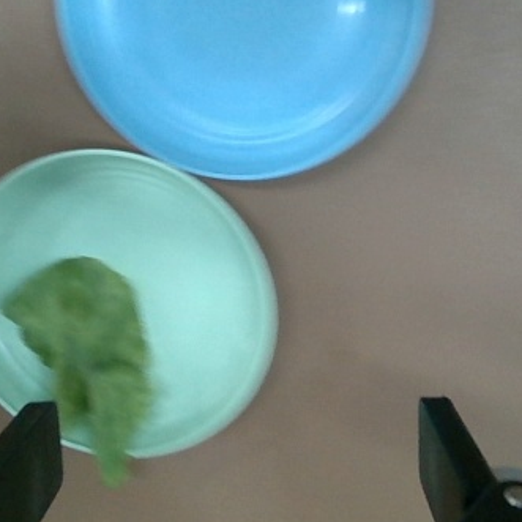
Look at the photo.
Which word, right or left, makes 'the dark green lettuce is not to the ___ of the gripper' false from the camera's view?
left

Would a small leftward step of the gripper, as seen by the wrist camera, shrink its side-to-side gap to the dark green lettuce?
yes

